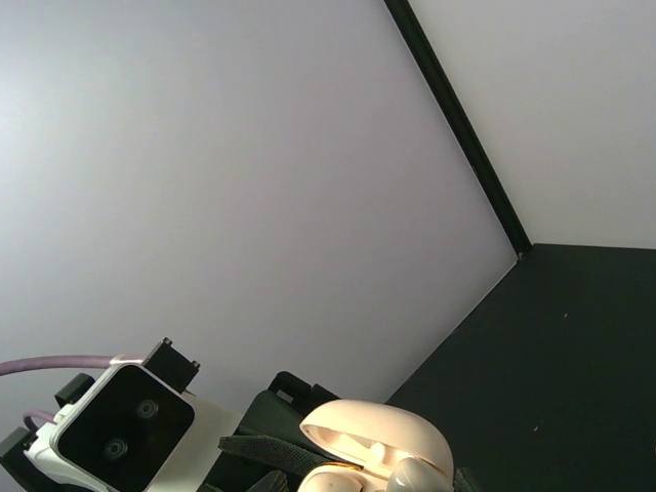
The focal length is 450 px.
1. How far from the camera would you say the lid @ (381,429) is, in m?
about 0.127 metres
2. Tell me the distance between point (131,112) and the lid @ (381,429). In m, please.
about 0.668 metres
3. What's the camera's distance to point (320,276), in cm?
about 80.0 centimetres
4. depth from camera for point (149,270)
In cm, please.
about 69.1 centimetres
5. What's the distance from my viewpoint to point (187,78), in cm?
about 69.6 centimetres
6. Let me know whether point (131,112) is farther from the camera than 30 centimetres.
yes
